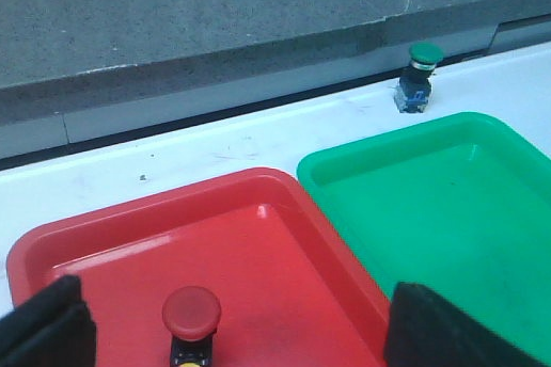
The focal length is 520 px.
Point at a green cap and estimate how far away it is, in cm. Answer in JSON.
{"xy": [425, 53], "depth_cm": 60.1}
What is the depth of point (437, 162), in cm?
57.8
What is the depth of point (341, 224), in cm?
46.7
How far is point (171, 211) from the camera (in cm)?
47.4
